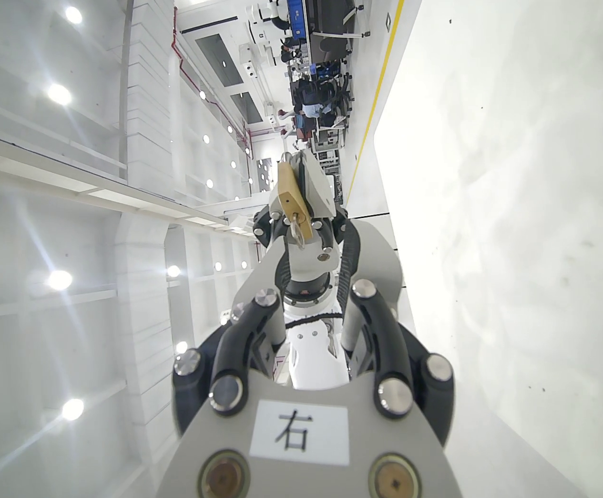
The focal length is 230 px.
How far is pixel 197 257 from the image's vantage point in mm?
4109

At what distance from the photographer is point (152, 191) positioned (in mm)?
3078

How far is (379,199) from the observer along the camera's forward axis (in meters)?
3.193

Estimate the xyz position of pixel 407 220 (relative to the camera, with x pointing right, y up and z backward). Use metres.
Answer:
(0.247, 0.068, -0.517)

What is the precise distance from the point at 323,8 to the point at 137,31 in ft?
9.453

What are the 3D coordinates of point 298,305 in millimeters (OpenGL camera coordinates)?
(-2, -64, -263)

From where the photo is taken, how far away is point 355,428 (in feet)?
0.168

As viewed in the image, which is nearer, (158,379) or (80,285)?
(80,285)

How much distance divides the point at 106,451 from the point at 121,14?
5.882 metres

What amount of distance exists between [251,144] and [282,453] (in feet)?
23.105

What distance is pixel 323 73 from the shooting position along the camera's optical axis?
3.879 metres

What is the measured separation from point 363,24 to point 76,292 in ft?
14.385

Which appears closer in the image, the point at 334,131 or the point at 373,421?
the point at 373,421

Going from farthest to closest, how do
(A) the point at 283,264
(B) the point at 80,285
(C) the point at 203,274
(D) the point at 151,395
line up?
(C) the point at 203,274 → (D) the point at 151,395 → (B) the point at 80,285 → (A) the point at 283,264

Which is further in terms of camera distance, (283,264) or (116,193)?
(116,193)

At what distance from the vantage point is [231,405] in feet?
0.179

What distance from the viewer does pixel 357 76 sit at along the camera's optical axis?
309.2 cm

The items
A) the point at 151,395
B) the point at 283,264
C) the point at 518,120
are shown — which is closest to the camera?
the point at 283,264

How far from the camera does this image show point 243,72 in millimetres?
4938

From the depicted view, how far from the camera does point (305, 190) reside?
15.1 centimetres

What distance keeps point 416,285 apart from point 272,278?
1.806 ft

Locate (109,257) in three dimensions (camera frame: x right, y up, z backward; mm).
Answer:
(-2344, -110, -2663)

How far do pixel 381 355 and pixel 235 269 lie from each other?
550.1 cm
